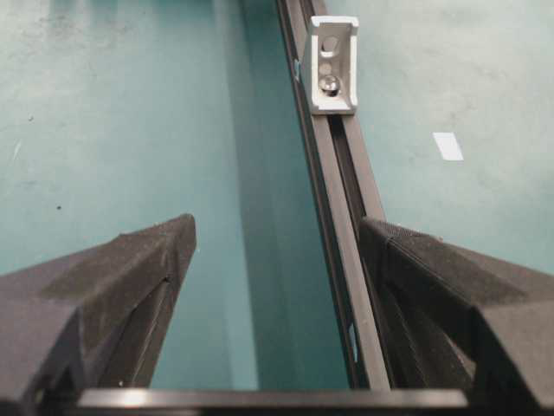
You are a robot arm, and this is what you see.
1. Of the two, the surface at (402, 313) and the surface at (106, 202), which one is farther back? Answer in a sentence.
Between the surface at (402, 313) and the surface at (106, 202), the more distant from the lens is the surface at (106, 202).
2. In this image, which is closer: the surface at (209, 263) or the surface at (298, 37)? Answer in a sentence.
For the surface at (209, 263) versus the surface at (298, 37), closer to the camera is the surface at (209, 263).
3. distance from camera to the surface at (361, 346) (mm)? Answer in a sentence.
The surface at (361, 346) appears at a camera distance of 165 mm.
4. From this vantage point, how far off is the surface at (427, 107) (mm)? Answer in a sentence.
The surface at (427, 107) is at a depth of 286 mm.
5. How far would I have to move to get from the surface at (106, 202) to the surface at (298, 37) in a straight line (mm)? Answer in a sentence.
The actual distance between the surface at (106, 202) and the surface at (298, 37) is close to 112 mm.
